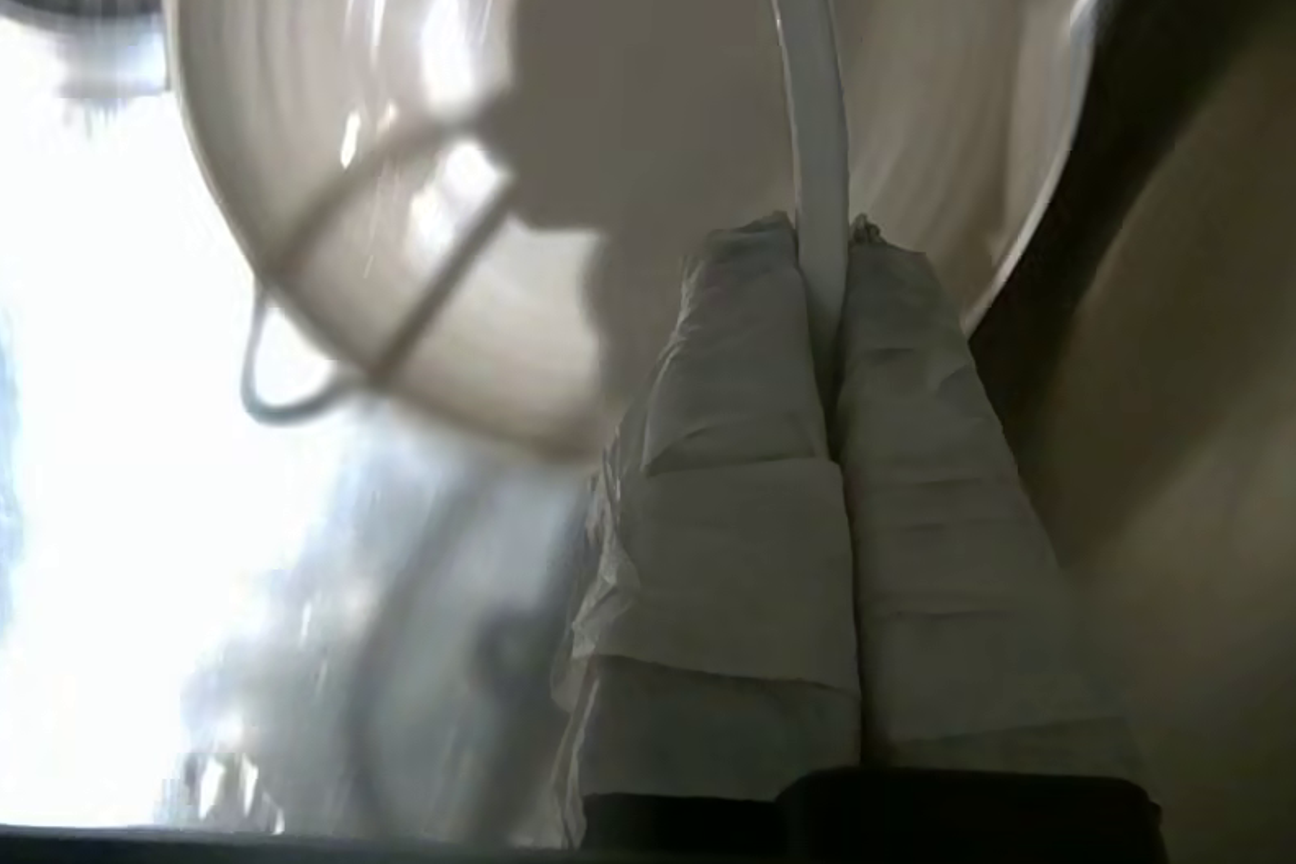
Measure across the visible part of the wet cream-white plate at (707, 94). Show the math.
True span ≈ 21.0 cm
Edges: (180, 94), (1079, 94)
Span in the image = 1079 - 180 = 899 px
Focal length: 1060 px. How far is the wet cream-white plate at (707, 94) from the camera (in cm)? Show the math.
Depth = focal length × true span / span in the image = 1060 × 21.0 / 899 = 24.8 cm
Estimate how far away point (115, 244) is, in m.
0.253
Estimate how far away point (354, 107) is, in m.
0.244
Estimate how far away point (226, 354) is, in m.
0.263
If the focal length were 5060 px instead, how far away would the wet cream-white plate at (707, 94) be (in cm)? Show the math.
Depth = focal length × true span / span in the image = 5060 × 21.0 / 899 = 118.2 cm
